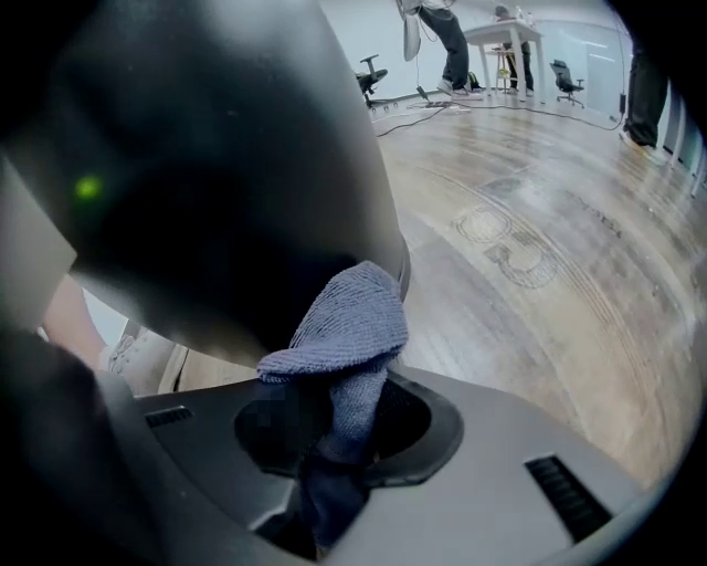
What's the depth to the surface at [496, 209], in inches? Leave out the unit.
5.7

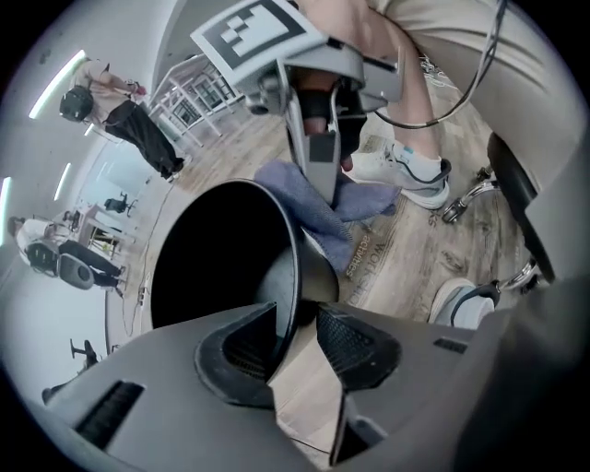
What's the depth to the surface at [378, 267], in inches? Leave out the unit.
10.9

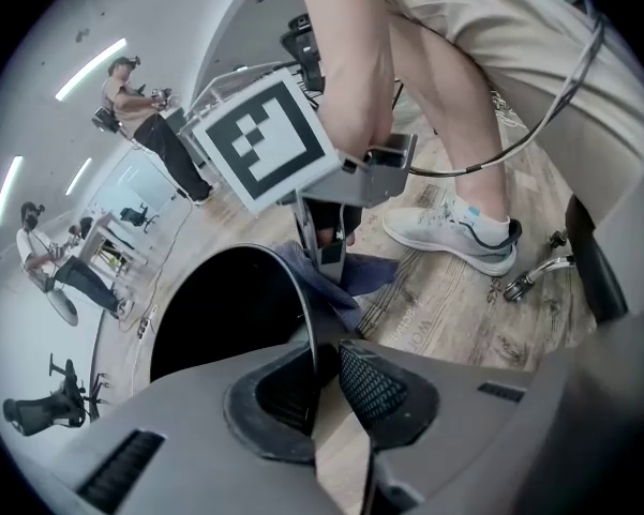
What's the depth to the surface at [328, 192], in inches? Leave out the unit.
4.1

